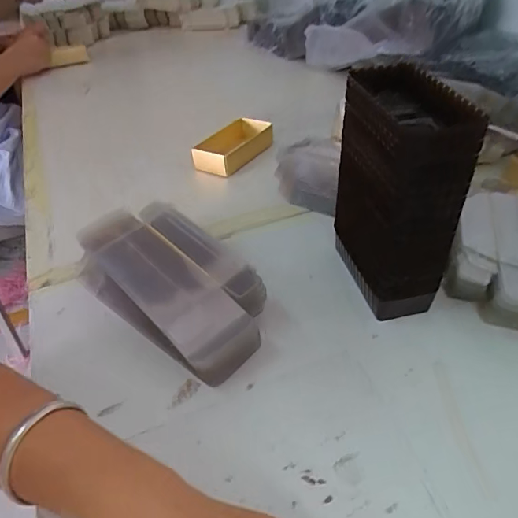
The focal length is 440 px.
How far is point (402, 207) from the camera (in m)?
0.326
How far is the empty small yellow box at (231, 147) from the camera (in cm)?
61.1
